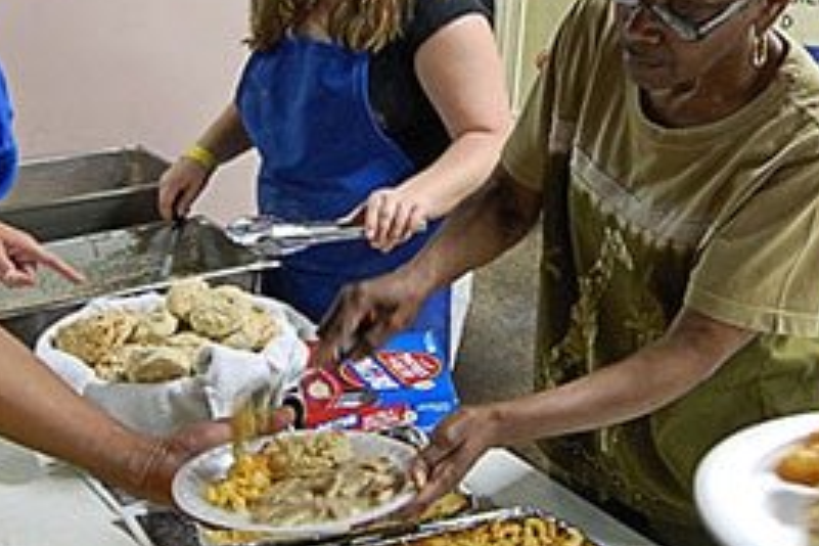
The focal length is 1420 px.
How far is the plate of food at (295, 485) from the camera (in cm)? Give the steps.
Opposite edges: (171, 485), (416, 485)
Physical size ≈ 25.1 cm
Apparent size = 416 − 171 = 245 px
Depth = focal length × physical size / apparent size = 1420 × 25.1 / 245 = 145.5 cm
